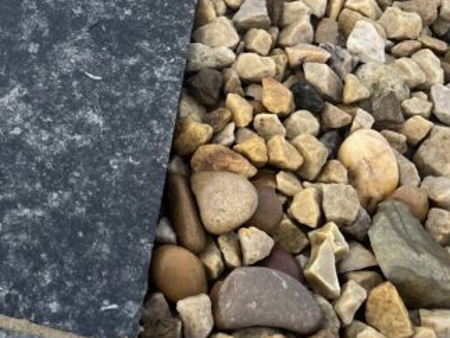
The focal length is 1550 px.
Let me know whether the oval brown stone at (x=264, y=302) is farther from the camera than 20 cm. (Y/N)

Y

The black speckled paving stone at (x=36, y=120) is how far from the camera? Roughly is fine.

That's 58 cm.

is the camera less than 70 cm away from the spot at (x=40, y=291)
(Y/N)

Y

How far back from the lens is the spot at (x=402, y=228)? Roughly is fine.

58 cm.

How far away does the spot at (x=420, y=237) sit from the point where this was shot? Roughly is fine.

Depth: 58 cm.

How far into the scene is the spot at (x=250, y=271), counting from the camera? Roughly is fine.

I'd estimate 56 cm.

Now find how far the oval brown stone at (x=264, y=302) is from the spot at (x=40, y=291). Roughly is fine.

Straight line: 8 cm.

